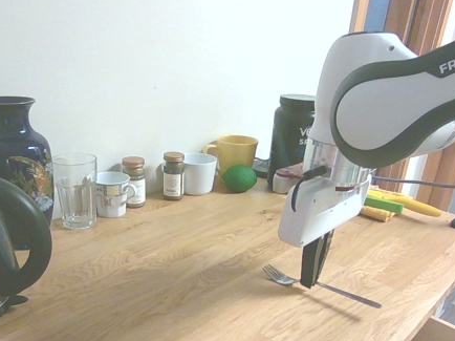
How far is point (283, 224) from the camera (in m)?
0.521
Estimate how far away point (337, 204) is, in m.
0.563
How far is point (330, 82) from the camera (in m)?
0.496
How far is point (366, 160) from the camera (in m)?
0.410
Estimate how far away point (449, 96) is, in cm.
34.6
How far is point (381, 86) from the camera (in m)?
0.375
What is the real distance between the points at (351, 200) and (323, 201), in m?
0.095
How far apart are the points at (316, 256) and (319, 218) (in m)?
0.084
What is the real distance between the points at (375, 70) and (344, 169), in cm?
15.5
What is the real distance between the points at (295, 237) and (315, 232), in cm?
3.9
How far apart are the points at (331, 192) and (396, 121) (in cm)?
17.2
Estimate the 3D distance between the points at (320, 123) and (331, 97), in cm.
3.7
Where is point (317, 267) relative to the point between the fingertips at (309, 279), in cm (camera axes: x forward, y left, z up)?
-2.6, -0.4, 2.2
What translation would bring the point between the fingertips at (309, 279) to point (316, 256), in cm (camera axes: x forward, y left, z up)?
-3.6, 0.0, 3.8
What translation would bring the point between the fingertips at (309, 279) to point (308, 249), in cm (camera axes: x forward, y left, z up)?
-3.2, 1.0, 4.9
